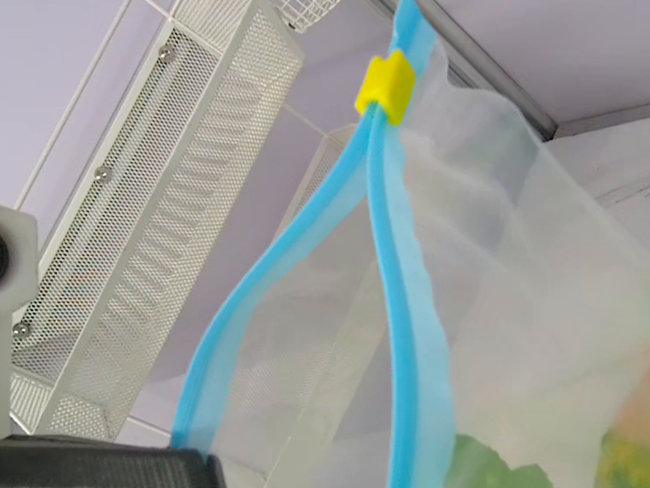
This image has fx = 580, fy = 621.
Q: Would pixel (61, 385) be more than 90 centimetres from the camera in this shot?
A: No
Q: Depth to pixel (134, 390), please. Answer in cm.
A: 44
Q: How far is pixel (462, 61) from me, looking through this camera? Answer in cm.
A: 67
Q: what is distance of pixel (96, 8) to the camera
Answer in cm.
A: 54
